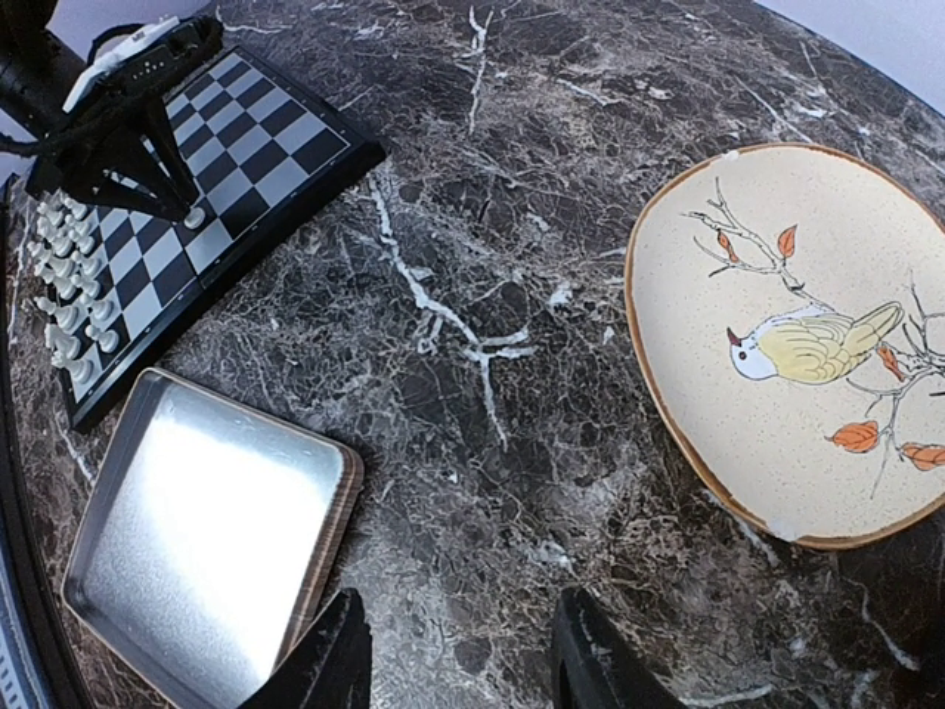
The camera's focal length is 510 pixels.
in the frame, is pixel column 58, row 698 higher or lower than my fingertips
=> Lower.
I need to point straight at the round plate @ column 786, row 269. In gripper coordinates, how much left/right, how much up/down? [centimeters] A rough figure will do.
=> Right: 16 centimeters; up: 4 centimeters.
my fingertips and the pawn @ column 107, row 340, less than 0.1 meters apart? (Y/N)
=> N.
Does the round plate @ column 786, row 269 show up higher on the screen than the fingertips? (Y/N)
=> Y.
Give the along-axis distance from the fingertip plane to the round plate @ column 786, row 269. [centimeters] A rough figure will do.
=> Approximately 14 centimeters.
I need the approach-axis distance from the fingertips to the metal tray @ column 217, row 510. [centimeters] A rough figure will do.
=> Approximately 12 centimeters.
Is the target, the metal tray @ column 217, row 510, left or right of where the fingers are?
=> Left.
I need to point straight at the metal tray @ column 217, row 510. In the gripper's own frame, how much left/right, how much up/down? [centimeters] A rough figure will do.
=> Left: 13 centimeters; down: 9 centimeters.
